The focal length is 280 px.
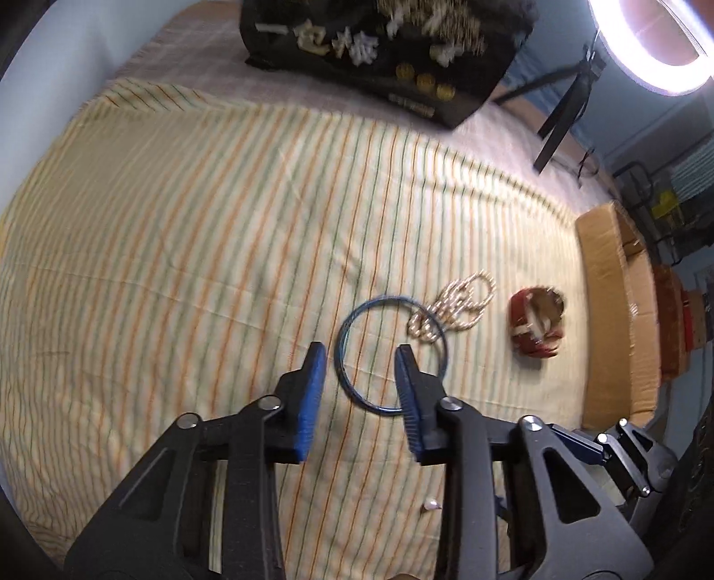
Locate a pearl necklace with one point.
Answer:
(455,308)

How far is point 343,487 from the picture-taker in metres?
0.126

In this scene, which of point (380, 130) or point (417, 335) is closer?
point (417, 335)

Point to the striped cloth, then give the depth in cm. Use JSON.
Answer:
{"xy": [179, 246], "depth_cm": 13.3}

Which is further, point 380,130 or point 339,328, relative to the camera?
point 380,130

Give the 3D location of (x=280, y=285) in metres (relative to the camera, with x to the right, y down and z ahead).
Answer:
(-0.042, 0.002, 0.147)

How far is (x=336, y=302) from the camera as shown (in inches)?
6.09

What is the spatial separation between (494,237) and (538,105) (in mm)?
512

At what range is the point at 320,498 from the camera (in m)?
0.121

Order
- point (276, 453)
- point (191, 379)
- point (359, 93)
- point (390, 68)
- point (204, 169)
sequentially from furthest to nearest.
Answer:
point (359, 93) > point (390, 68) > point (204, 169) > point (191, 379) > point (276, 453)

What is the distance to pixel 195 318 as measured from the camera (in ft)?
0.417

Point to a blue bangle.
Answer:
(389, 355)

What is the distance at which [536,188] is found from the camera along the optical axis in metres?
0.250

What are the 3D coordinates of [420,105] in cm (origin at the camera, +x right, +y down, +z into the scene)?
(5.9, -16.6, 21.6)

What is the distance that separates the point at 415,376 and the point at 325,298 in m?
0.075

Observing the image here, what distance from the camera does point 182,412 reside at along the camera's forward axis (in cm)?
11.2

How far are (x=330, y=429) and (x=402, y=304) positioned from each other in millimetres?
85

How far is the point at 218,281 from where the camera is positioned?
13.6 cm

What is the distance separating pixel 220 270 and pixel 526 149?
0.380 metres

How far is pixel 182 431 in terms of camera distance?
0.058 metres
